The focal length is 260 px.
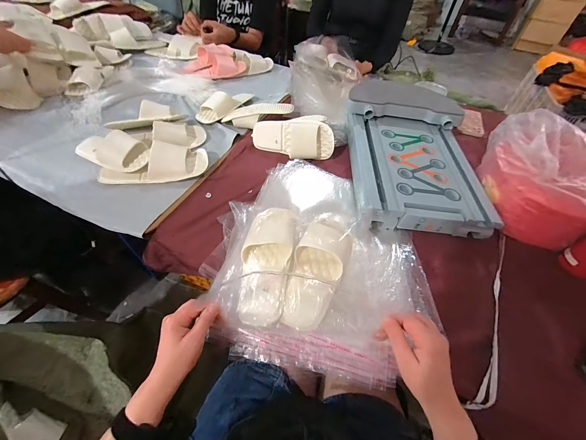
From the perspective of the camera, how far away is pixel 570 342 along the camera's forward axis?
0.455 meters

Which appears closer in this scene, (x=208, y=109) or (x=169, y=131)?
(x=169, y=131)

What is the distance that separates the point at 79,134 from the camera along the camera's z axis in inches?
32.29

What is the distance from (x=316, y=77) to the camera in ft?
2.816

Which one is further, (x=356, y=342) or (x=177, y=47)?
(x=177, y=47)

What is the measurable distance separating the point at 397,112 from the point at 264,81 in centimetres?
65.8

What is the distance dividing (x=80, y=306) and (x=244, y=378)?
0.987 metres

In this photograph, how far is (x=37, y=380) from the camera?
590mm

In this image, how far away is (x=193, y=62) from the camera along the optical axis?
1.177m

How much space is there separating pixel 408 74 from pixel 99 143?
4.220 ft

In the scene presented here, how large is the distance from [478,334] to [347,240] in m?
0.275

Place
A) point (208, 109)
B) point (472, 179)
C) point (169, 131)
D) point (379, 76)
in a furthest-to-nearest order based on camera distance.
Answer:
point (379, 76) > point (208, 109) > point (169, 131) > point (472, 179)

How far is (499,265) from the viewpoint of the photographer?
21.53 inches

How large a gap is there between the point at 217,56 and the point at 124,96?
1.329 ft

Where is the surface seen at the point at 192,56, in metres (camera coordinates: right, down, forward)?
(-0.471, -0.766, 1.204)

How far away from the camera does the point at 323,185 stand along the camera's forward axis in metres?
0.647

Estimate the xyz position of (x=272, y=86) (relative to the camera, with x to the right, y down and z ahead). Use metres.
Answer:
(-0.091, -0.603, 1.161)

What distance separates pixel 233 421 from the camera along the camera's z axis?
44.2cm

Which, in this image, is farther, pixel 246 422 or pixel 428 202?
pixel 428 202

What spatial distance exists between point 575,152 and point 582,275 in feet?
0.870

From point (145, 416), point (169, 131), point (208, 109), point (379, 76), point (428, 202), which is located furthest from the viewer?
point (379, 76)

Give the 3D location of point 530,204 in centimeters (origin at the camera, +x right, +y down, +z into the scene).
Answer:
(52.9, -3.5, 57.1)

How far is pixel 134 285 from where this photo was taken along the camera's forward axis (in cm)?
124.8
